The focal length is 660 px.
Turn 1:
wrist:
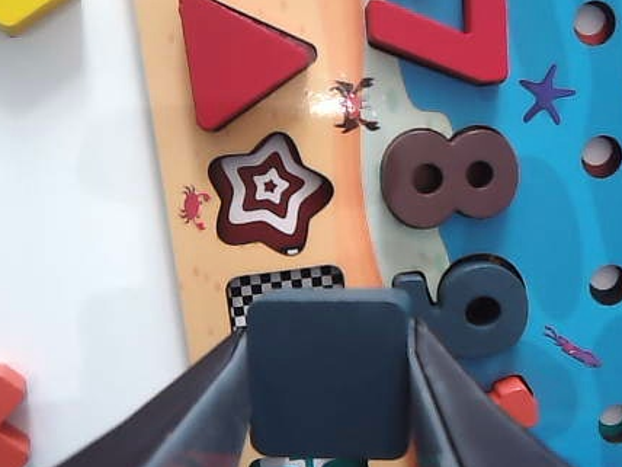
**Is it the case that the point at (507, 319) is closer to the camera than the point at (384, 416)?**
No.

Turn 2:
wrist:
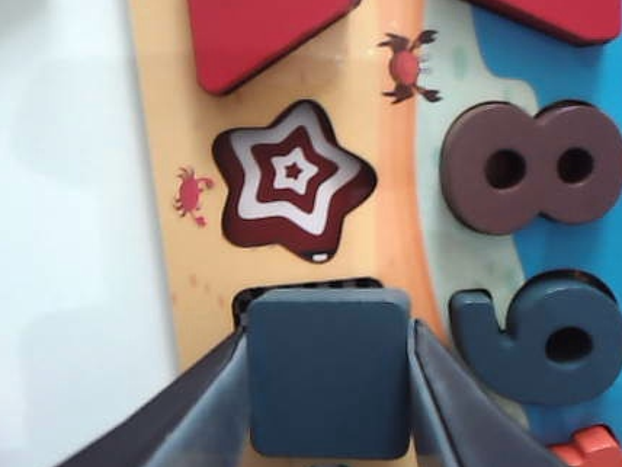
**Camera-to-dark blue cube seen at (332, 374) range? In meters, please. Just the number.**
0.113

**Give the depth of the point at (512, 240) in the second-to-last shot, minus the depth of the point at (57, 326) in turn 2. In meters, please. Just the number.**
0.045

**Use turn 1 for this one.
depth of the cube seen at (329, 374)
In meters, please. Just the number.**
0.111

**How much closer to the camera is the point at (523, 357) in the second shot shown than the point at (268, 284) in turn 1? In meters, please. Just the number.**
0.054

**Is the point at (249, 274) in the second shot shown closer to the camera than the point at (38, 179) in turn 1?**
Yes.

